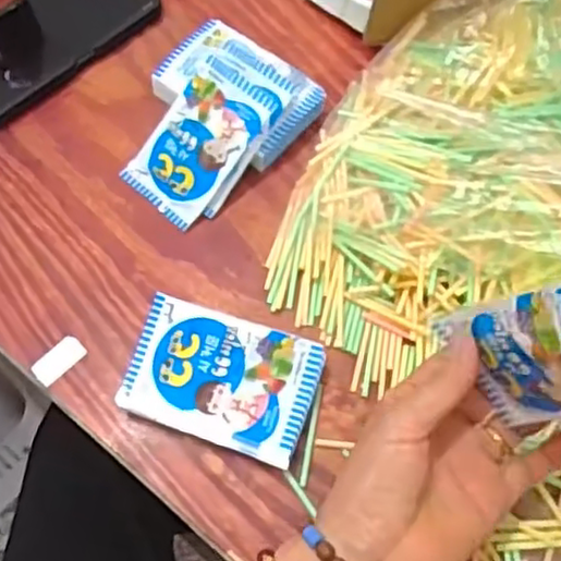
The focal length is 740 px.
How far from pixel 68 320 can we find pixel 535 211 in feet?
0.97

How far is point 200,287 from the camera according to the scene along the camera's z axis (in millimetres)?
486

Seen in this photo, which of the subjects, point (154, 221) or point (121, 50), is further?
point (121, 50)

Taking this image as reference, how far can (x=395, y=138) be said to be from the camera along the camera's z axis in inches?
19.06

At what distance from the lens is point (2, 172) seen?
0.52 metres

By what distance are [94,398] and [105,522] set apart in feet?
0.54

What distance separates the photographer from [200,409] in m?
0.43

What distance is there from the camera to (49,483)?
1.887 feet

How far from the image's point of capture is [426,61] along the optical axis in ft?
1.66

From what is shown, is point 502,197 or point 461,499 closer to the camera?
point 461,499

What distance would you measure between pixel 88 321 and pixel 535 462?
27.5 cm

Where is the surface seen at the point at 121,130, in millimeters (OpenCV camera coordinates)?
(-113, -106, 525)

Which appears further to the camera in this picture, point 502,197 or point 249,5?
point 249,5

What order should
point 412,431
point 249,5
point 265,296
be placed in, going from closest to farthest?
point 412,431
point 265,296
point 249,5

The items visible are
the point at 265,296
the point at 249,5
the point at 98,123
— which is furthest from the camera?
the point at 249,5

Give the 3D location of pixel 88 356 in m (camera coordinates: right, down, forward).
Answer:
(-0.120, 0.048, 0.462)

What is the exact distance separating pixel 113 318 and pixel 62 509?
7.49 inches

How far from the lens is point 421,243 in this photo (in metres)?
0.46

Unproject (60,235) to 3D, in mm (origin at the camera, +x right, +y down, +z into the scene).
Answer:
(-148, -30, 498)

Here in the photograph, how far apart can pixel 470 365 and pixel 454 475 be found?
62 millimetres

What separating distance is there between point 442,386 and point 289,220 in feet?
0.61

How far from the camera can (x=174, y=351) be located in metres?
0.44

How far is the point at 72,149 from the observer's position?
1.716 feet
